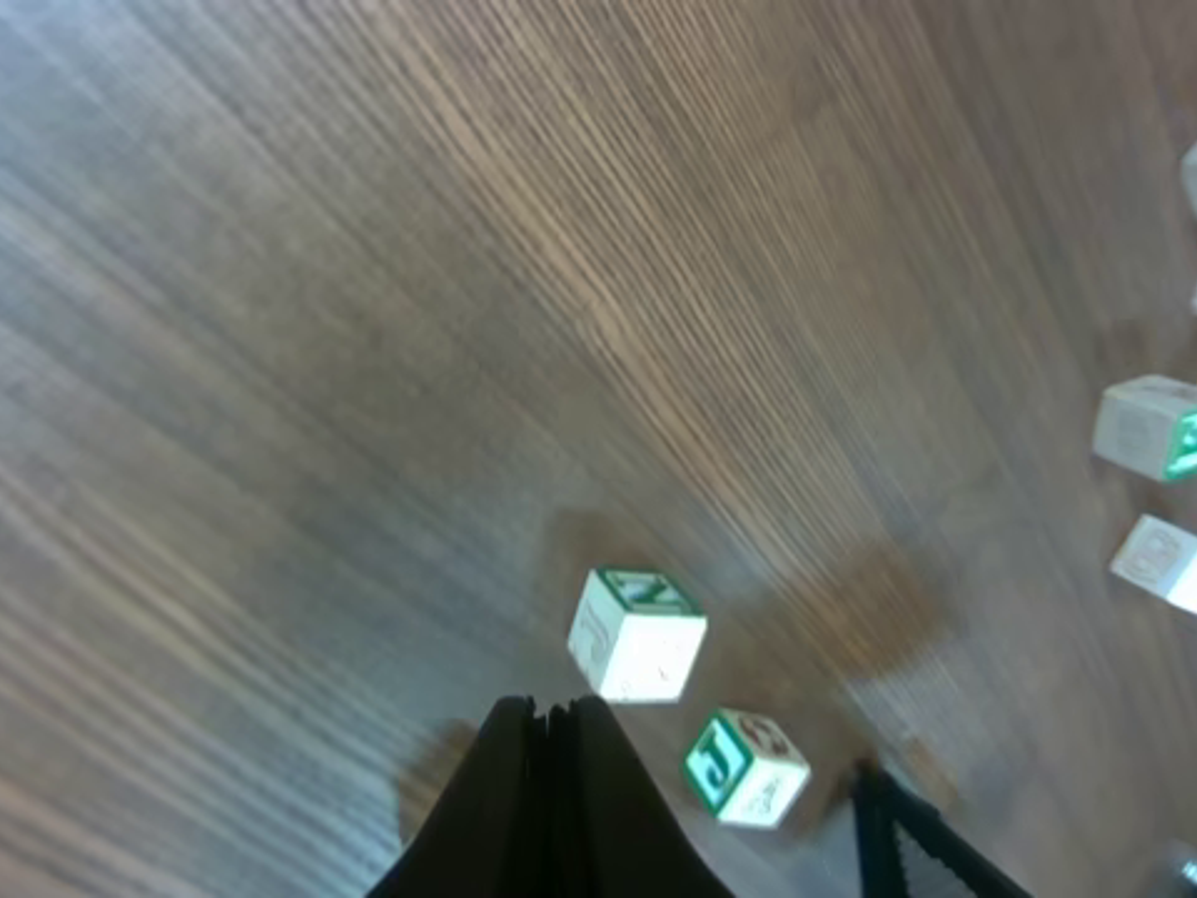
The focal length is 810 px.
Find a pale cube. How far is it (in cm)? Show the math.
Position in the image: (1170, 562)
Endpoints: (1159, 595), (1190, 535)
Span in the image = √((1190 − 1159)² + (595 − 535)²) = 68 px
Actual span ≈ 2.9 cm
Distance = focal length × actual span / span in the image = 810 × 2.9 / 68 = 34.5 cm
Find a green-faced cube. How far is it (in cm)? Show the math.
Position in the image: (1165, 415)
Endpoints: (1145, 473), (1176, 380)
Span in the image = √((1176 − 1145)² + (473 − 380)²) = 98 px
Actual span ≈ 3.7 cm
Distance = focal length × actual span / span in the image = 810 × 3.7 / 98 = 30.6 cm
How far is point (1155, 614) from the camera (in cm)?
39.8
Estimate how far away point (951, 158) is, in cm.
25.0
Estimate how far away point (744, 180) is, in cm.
22.9
